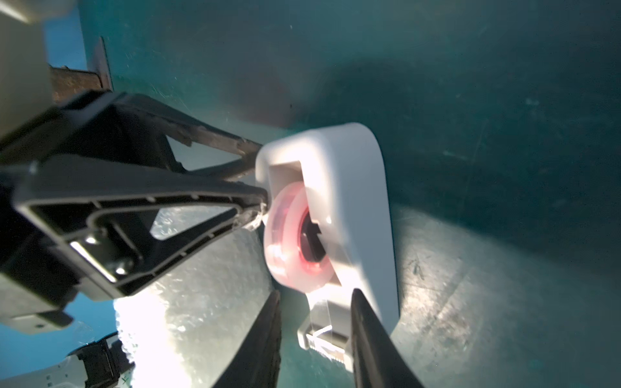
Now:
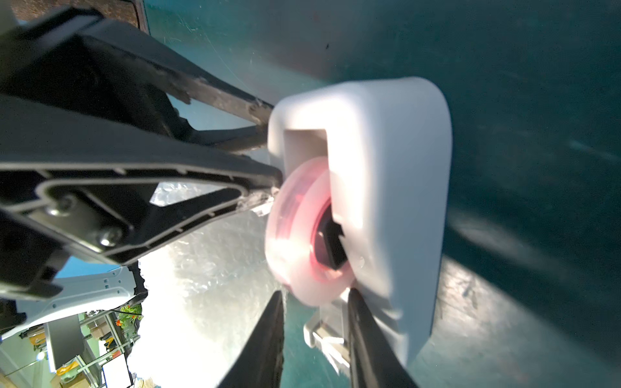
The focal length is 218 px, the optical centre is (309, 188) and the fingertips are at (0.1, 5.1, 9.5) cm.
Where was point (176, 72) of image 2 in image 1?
[183, 124]
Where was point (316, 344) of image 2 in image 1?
[309, 345]
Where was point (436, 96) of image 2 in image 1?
[368, 133]
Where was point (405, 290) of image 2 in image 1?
[373, 273]
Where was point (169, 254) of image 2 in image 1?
[163, 294]
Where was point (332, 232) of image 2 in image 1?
[312, 232]
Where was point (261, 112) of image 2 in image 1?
[246, 146]
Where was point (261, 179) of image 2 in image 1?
[252, 197]
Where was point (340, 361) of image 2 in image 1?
[334, 347]
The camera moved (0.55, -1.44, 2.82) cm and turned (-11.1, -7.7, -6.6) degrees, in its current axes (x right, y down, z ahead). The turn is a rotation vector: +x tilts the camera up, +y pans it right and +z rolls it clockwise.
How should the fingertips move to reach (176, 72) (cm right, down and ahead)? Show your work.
Match in image 1: (183, 124)
Lens distortion: small
Without the rotation = (183, 124) rotated by (11.1, 7.7, 6.6) degrees = (221, 68)
Parallax in x = 221 − 176 = 45 px
Pixels from centre = 221 − 309 = -88 px
Depth = (focal length × move right − pixels from centre × move ahead) ÷ parallax = (218 × 0.55 − (-88) × 2.82) ÷ 45 = (119.9 − (-248.16)) ÷ 45 = 368.06 ÷ 45 = 8.2 cm
Right of the camera ≈ -5.0 cm
Down from the camera ≈ -4.0 cm
From the fingertips = (right, down, depth) − fingertips = (-5.0, -4.0, 8.2) − (0.1, 5.1, 9.5) = (-5.1, -9.1, -1.3) cm
Would the fingertips close on that exact spot? no
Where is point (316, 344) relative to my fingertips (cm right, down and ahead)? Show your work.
Match in image 1: (309, 345)
Lens distortion: small
Without the rotation = (309, 345) rotated by (11.1, 7.7, 6.6) degrees = (323, 289)
Parallax in y = 289 − 344 = -55 px
Pixels from centre = 289 − 188 = 101 px
Depth = (focal length × move down − pixels from centre × move ahead) ÷ parallax = (218 × (-1.44) − 101 × 2.82) ÷ (-55) = (-313.92 − 284.82) ÷ (-55) = -598.74 ÷ (-55) = 10.9 cm
Right of the camera ≈ 0.4 cm
Down from the camera ≈ 7.3 cm
From the fingertips = (right, down, depth) − fingertips = (0.4, 7.3, 10.9) − (0.1, 5.1, 9.5) = (0.3, 2.2, 1.4) cm
Would the fingertips close on that exact spot? no
